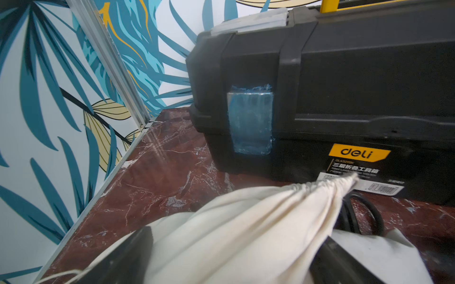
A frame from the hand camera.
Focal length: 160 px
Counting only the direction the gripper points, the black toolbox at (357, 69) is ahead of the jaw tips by 7.3 cm.
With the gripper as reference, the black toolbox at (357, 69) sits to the right.
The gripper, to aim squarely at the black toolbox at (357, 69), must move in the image up.
